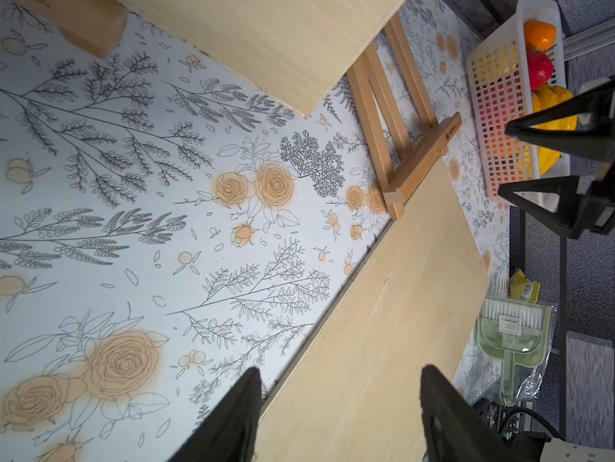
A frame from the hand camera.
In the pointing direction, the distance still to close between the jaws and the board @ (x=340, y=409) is 122 mm.
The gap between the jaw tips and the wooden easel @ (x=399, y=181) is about 267 mm.
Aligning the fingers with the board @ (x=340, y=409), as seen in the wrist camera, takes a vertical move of 229 mm down.
